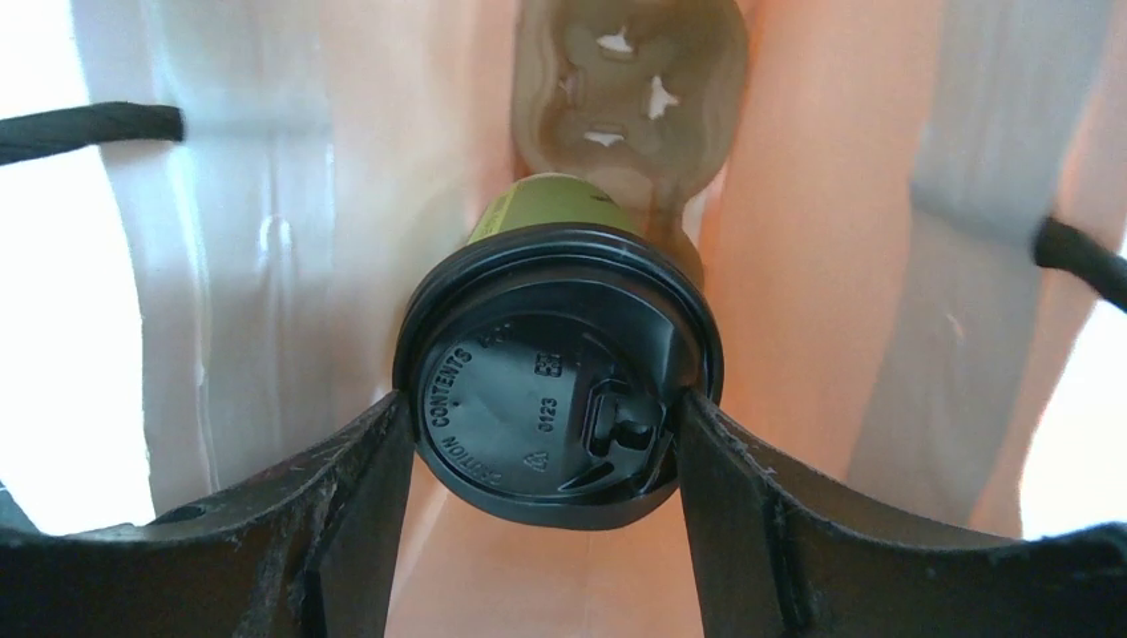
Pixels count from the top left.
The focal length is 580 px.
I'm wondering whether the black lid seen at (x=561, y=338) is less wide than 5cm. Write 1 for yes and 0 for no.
0

